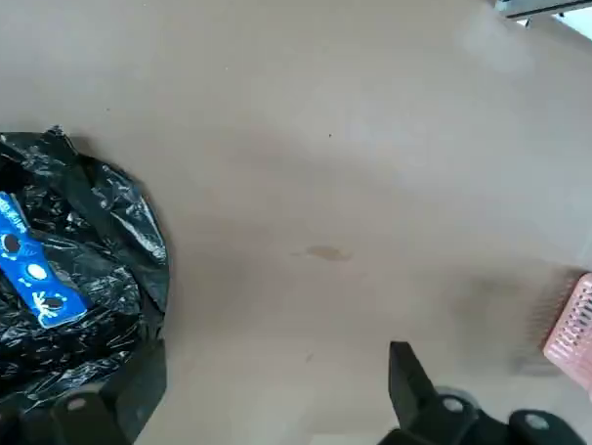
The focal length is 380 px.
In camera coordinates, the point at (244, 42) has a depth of 49.2 centimetres.
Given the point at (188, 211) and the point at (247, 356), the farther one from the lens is the point at (247, 356).
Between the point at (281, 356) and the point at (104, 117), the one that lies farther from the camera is the point at (281, 356).
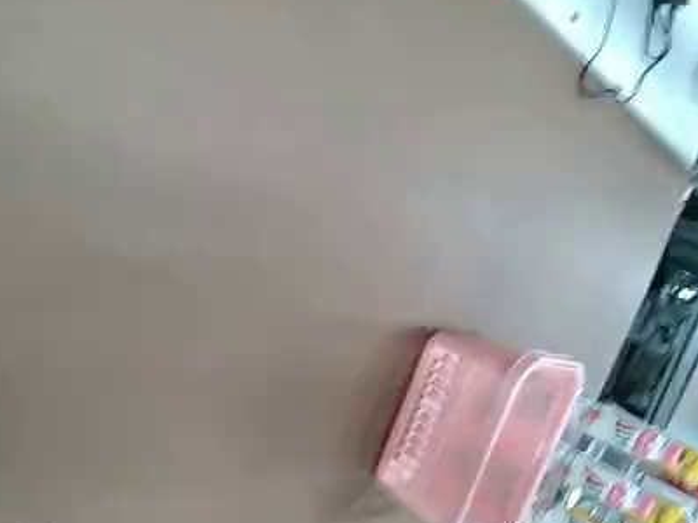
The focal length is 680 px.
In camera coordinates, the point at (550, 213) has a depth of 104.5 centimetres.
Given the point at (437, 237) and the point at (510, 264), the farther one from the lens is the point at (510, 264).
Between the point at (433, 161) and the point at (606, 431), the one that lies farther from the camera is the point at (606, 431).
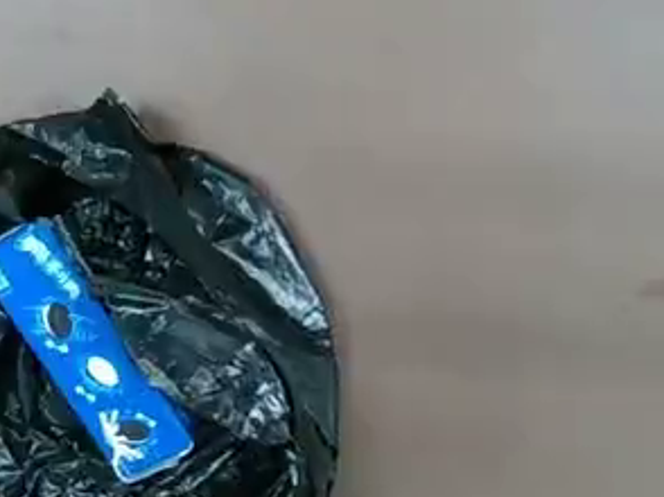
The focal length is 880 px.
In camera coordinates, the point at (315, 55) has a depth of 56.8 centimetres.
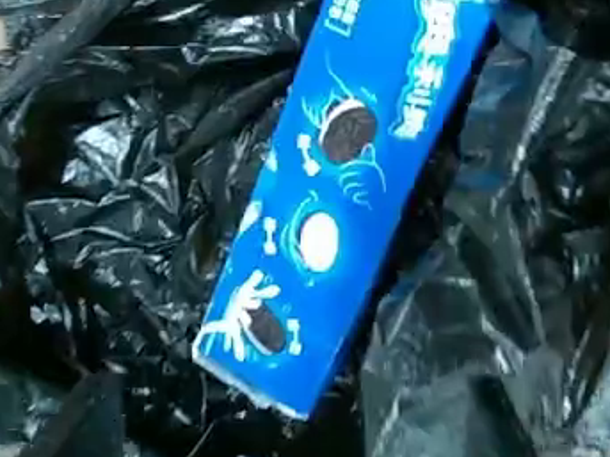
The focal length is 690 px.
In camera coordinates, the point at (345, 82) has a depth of 22.8 centimetres.
